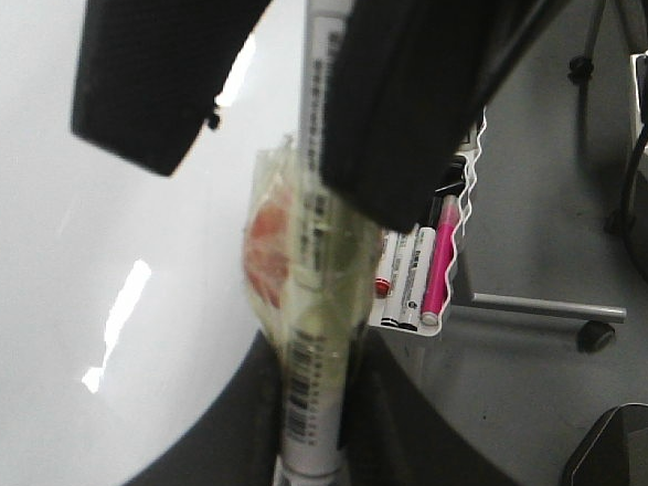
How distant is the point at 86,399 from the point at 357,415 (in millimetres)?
186

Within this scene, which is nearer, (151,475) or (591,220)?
(151,475)

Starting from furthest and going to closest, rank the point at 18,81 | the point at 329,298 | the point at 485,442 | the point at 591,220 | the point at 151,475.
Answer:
the point at 591,220, the point at 485,442, the point at 18,81, the point at 329,298, the point at 151,475

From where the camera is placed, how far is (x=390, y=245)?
0.459 m

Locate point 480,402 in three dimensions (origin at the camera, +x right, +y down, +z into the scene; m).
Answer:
(0.282, 0.286, 1.005)

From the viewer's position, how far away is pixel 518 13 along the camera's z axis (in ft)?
0.211

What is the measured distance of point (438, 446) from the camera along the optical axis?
74 millimetres

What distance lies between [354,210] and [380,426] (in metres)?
0.031

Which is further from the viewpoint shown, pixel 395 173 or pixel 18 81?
pixel 18 81

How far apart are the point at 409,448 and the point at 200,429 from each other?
0.028 metres

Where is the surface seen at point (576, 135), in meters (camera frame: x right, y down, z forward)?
(0.577, -0.246, 1.244)

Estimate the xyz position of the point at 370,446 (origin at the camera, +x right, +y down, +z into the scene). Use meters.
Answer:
(0.007, 0.030, 0.083)

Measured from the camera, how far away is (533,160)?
1240 mm

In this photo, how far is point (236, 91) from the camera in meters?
0.324

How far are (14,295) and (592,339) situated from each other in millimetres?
975

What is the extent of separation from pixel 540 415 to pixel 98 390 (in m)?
0.906

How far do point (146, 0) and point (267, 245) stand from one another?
45mm

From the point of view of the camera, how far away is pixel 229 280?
0.944ft

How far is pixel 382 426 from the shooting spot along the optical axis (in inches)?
3.12

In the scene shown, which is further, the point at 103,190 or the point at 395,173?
the point at 103,190

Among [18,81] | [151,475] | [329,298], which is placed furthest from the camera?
[18,81]

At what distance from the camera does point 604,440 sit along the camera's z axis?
0.889 metres

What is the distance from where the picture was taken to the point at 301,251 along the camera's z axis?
0.085m
